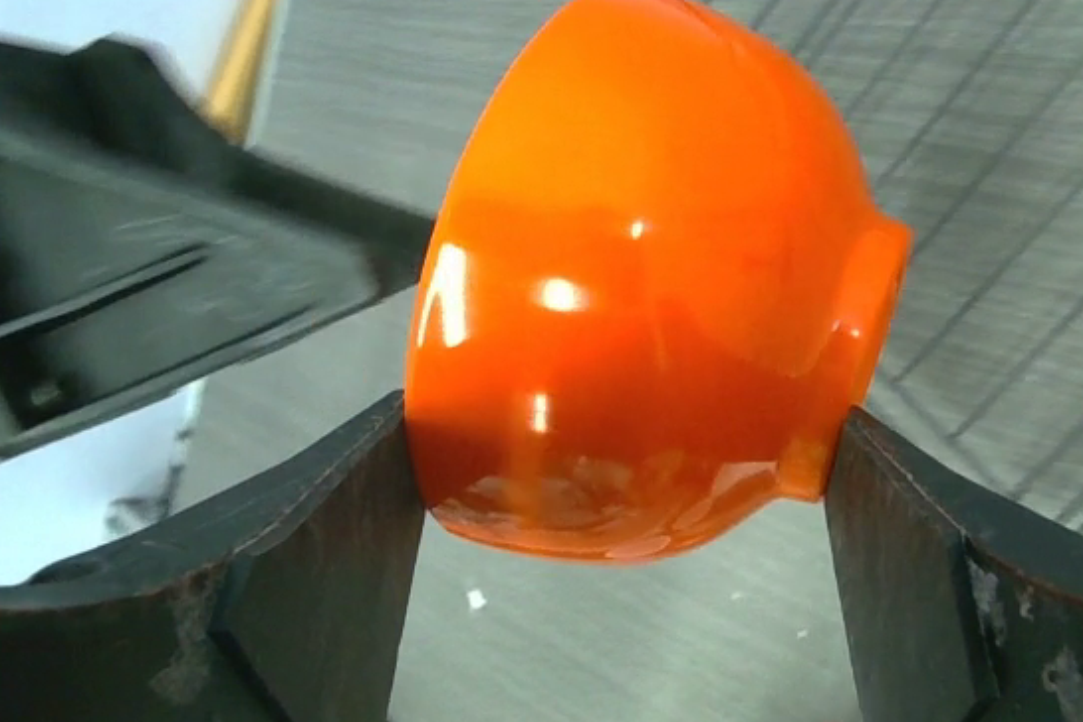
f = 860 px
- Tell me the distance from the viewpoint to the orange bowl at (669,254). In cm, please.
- Looks like 11.9 cm.
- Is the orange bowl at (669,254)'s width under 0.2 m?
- yes
